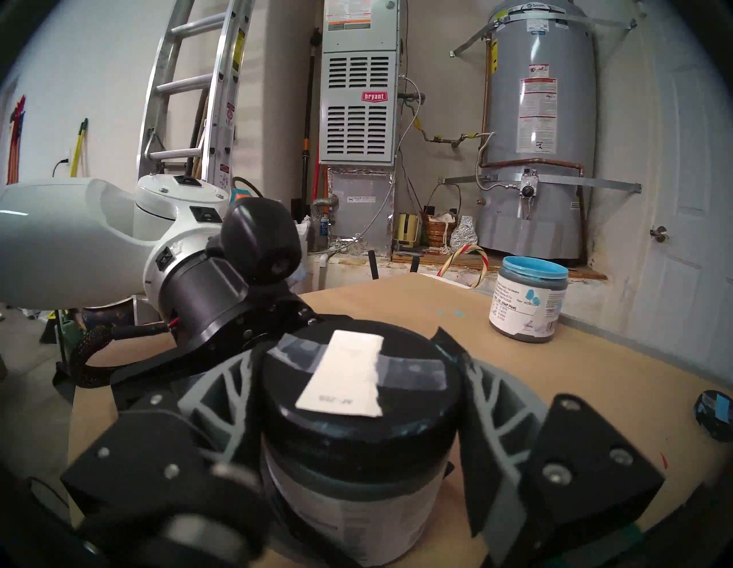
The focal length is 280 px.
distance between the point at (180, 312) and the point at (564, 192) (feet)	5.3
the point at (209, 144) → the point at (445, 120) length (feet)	4.9
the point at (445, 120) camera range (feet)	5.8
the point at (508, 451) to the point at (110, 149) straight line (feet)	7.4
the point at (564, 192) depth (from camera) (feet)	4.1
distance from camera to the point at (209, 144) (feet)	3.2
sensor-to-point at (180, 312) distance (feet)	0.5
